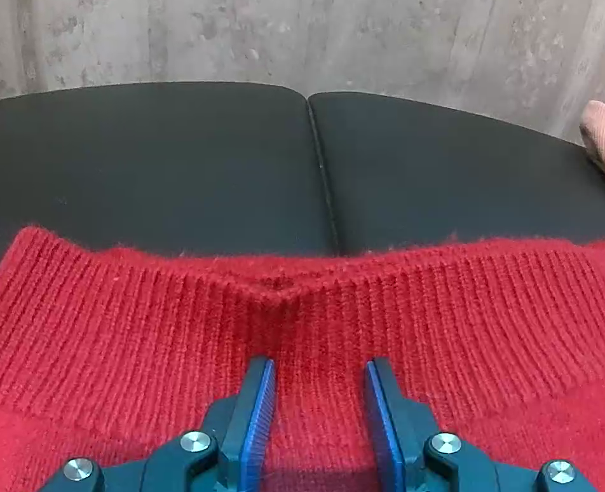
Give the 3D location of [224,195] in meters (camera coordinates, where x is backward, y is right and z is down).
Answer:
(-0.296, -0.061, -0.039)

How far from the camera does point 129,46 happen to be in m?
0.380

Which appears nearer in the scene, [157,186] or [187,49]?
[157,186]

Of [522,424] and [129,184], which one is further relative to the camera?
[129,184]

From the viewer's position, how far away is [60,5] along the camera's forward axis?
1.076ft

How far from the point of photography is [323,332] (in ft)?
0.509

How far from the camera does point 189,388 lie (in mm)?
139

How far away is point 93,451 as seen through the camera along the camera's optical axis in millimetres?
112

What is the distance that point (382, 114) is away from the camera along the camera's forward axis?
0.414 m

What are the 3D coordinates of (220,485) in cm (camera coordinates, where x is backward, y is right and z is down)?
(-7.3, -1.8, 5.2)

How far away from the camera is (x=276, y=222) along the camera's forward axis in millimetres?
280

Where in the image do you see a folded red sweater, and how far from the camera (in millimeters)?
(263, 330), 155 millimeters

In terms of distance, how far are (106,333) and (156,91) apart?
353mm

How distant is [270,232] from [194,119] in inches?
7.02

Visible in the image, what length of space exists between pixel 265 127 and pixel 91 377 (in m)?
0.291

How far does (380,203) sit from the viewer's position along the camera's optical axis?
31.1 centimetres

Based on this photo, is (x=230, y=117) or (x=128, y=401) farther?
(x=230, y=117)

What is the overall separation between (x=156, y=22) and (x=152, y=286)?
13.69 inches
